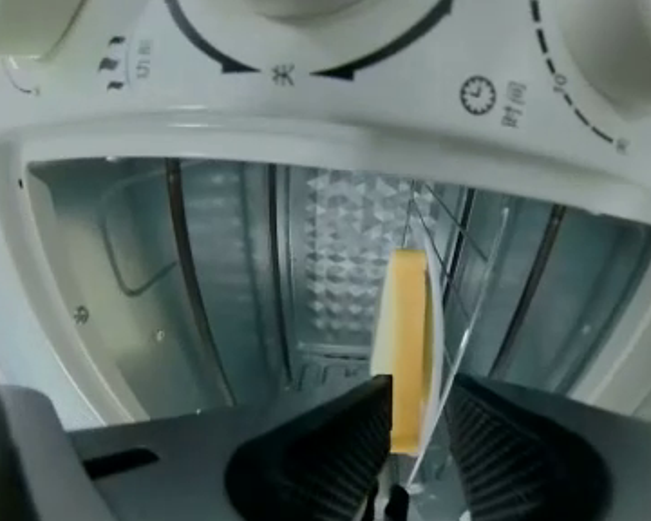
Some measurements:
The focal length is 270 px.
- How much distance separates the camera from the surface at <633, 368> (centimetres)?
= 7.0
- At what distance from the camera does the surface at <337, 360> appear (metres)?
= 0.377
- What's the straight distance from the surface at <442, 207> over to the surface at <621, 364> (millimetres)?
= 220
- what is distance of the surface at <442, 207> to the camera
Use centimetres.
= 26.4
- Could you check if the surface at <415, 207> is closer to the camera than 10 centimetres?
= No
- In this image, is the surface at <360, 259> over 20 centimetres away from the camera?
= Yes
